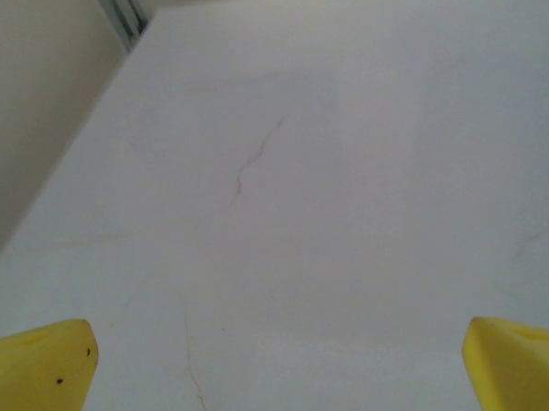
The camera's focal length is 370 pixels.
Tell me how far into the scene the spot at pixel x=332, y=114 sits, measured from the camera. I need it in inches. The distance from the camera to the spot at pixel x=332, y=114 is 11.7 inches.
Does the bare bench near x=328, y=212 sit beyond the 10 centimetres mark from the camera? yes
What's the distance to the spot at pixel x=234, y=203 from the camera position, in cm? The camera sees the spot at pixel x=234, y=203 at a depth of 26.6 centimetres.
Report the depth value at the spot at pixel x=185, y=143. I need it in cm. The distance from the camera to the spot at pixel x=185, y=143 is 31.3 centimetres.
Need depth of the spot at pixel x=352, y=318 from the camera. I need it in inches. The estimated depth of the spot at pixel x=352, y=318 from the camera is 8.0 inches.
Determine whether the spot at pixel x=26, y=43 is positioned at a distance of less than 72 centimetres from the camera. yes
